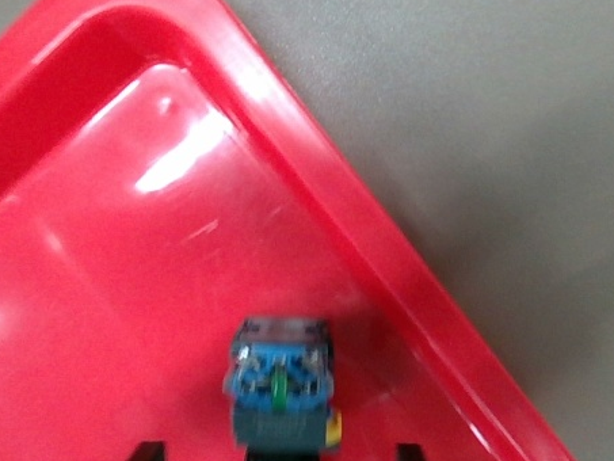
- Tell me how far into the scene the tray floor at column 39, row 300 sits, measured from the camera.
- 0.201 meters from the camera.
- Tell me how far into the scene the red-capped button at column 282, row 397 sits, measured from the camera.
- 0.172 meters from the camera.
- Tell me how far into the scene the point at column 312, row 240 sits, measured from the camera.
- 0.193 meters from the camera.
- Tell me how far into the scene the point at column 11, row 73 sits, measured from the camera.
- 0.158 meters from the camera.
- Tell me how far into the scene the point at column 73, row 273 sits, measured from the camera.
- 0.199 meters from the camera.
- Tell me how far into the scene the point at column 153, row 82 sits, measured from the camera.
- 0.186 meters from the camera.
